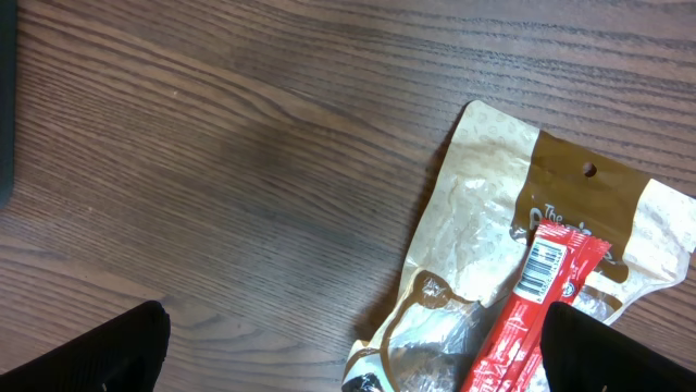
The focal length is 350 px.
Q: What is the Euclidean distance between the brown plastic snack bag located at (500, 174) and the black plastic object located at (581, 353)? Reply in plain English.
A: The distance of the brown plastic snack bag located at (500, 174) from the black plastic object located at (581, 353) is about 13.2 cm.
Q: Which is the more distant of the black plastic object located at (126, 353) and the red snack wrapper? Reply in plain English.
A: In terms of distance to the camera, between the black plastic object located at (126, 353) and the red snack wrapper the larger belongs to the red snack wrapper.
